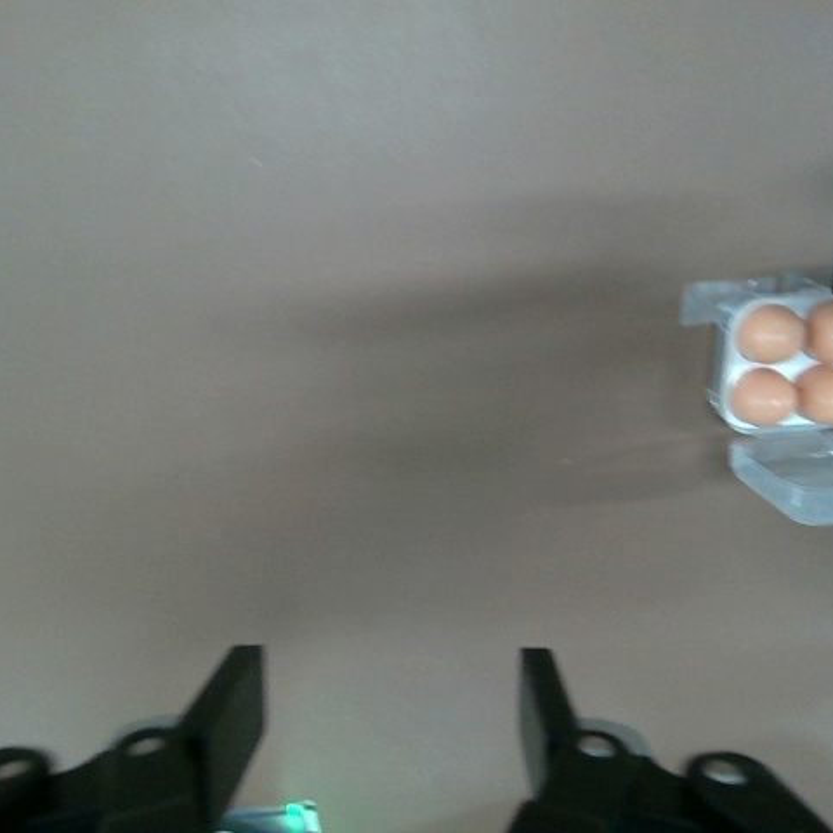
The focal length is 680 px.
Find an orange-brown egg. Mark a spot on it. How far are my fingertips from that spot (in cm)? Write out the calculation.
Where the fingertips would meet: at (391, 678), depth ≈ 16.4 cm
Orange-brown egg: at (828, 389), depth ≈ 46.7 cm
Ahead = object depth - fingertip depth = 46.7 - 16.4 = 30.3 cm
Right of the fingertips ≈ 28.6 cm
Down from the fingertips ≈ -8.6 cm
Total distance = √(ahead² + right² + down²) = √(30.3² + 28.6² + (-8.6)²) = 42.5 cm
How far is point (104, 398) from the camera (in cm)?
48.7
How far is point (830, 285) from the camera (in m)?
0.487
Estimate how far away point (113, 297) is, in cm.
46.1
